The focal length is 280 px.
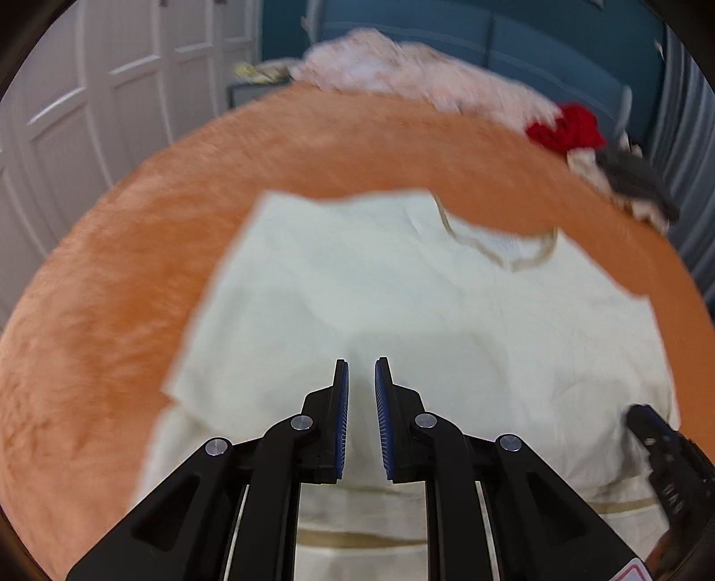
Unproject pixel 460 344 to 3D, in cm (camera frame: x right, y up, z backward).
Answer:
(6.7, -2.8, -17.1)

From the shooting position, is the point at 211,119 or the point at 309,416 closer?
the point at 309,416

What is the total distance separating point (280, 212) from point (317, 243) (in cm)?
5.9

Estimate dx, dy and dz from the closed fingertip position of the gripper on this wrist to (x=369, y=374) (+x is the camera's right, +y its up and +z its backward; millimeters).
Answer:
(7, -8, -27)

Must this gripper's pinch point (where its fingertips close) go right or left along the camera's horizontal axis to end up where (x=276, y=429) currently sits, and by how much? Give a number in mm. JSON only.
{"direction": "left", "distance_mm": 24}

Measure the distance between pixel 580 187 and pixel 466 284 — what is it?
0.743 meters

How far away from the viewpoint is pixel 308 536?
0.112 metres

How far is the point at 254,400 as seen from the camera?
0.147 metres

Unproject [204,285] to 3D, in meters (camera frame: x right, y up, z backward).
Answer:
(-0.145, 0.015, -0.233)

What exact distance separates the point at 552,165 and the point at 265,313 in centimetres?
91.0

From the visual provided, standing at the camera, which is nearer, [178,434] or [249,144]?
[178,434]

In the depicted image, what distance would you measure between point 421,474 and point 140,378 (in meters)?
0.220

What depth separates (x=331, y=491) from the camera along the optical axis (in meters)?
0.127

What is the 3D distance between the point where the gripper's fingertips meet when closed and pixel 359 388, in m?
0.028

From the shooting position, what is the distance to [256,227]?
0.228 meters

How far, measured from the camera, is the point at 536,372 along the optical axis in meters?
0.163

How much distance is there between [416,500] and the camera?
12.4 cm

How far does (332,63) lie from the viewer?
0.833m

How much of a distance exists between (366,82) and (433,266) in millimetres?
1037

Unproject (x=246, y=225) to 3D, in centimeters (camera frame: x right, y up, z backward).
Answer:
(-12.9, 8.7, -29.0)

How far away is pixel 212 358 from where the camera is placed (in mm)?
161

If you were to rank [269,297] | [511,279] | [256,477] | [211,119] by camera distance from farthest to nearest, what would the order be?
[211,119], [511,279], [269,297], [256,477]

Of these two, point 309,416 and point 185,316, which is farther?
point 185,316

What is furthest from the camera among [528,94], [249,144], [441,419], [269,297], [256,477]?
[528,94]

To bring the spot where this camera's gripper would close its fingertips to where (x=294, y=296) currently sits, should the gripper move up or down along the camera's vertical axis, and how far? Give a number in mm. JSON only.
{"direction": "up", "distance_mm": 38}

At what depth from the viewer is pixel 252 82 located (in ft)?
3.657

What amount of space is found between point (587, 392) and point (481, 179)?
40.5 centimetres
